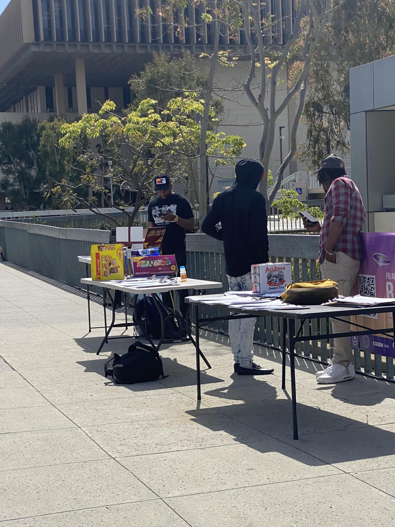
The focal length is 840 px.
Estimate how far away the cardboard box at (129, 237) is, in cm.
1100.8
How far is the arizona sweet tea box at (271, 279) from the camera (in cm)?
702.7
